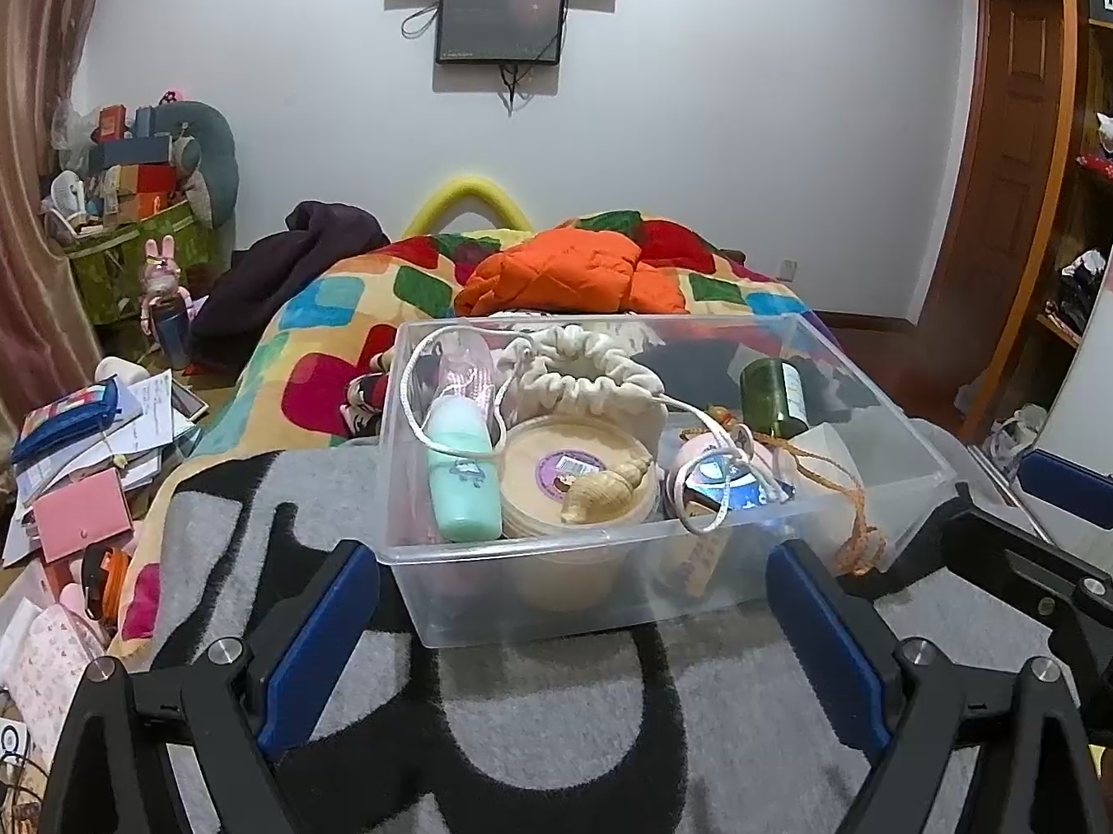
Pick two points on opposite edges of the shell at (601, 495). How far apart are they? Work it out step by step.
True size ≈ 3.1 cm
Endpoints: (561, 509), (641, 482)
Size in the image = √((641 - 561)² + (509 - 482)²) = 84 px
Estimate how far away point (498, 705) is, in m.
0.17
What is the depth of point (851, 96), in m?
1.54
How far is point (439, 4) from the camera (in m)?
1.18
